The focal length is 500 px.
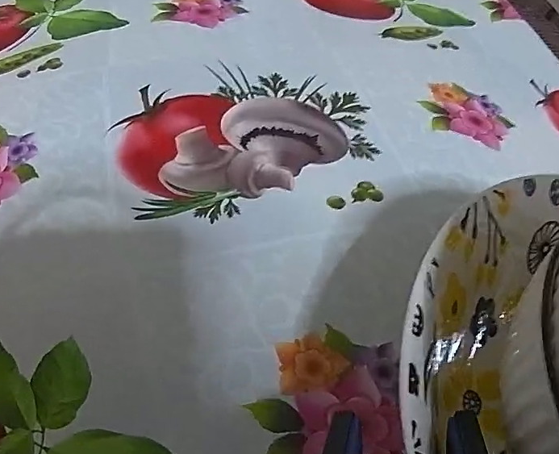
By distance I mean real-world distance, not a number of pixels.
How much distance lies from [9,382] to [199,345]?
0.221 ft

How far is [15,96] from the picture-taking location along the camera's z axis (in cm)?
22.4

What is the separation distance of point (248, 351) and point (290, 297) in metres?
0.03

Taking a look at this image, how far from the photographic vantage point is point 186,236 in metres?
0.18

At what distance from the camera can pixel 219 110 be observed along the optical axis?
0.23 meters

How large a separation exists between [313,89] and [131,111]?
0.303 ft

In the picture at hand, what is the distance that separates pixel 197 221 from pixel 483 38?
266 millimetres

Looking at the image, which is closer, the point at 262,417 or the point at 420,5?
the point at 262,417

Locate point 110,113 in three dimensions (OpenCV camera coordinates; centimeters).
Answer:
(-8.1, -5.4, 22.1)

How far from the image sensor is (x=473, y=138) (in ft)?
0.81

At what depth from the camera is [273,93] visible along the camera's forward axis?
244mm

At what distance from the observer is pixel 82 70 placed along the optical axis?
241 millimetres

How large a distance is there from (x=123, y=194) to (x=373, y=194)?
0.10m

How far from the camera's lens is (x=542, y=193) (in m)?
0.15

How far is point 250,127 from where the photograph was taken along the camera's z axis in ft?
0.74

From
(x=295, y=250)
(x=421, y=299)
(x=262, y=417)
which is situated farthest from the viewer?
(x=295, y=250)

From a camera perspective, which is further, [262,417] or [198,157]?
[198,157]

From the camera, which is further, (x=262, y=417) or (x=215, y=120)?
(x=215, y=120)

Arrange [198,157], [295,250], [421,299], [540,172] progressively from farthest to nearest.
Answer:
[540,172] → [198,157] → [295,250] → [421,299]

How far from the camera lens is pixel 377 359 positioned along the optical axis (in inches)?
6.37

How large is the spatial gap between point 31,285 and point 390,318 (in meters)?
0.13

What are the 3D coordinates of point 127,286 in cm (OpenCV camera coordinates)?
(-5.4, 1.9, 16.8)

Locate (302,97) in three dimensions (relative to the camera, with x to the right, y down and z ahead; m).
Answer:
(0.009, -0.065, 0.246)
